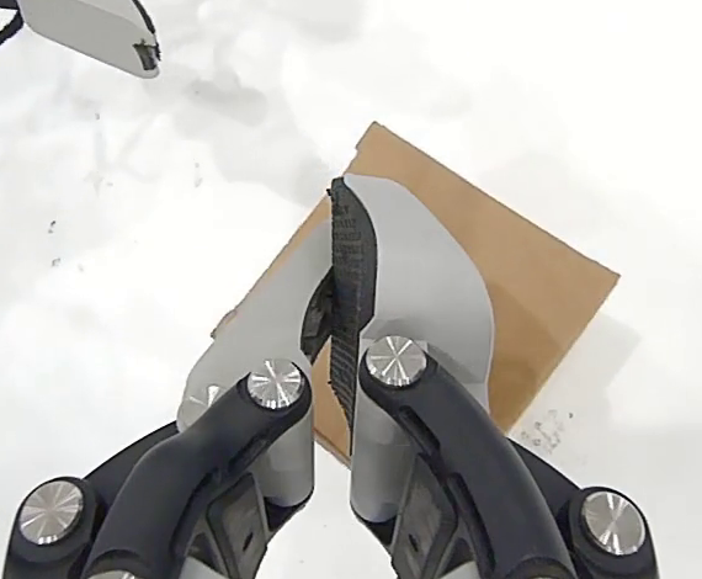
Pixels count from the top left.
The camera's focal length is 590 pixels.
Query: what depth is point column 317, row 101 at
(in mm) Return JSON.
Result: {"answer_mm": 278}
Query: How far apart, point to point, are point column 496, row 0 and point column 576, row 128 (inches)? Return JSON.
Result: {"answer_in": 2.9}
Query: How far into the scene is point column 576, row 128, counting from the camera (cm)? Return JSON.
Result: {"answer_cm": 23.7}
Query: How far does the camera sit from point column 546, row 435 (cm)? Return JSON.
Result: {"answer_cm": 22.3}
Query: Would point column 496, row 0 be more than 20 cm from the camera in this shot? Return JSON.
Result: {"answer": true}
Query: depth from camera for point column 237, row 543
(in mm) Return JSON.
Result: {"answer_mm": 83}
